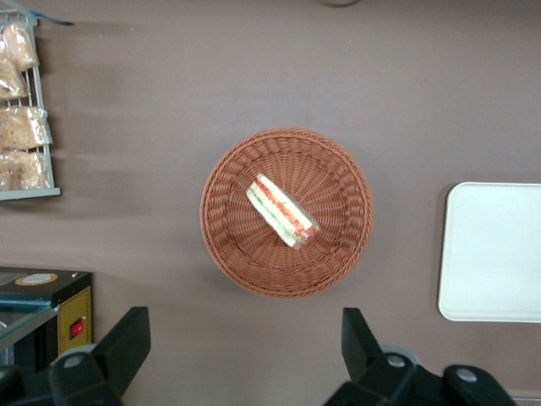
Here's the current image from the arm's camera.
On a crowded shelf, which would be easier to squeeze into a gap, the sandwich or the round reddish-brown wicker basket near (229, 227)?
the sandwich
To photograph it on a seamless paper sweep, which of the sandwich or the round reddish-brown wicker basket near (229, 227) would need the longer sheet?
the round reddish-brown wicker basket
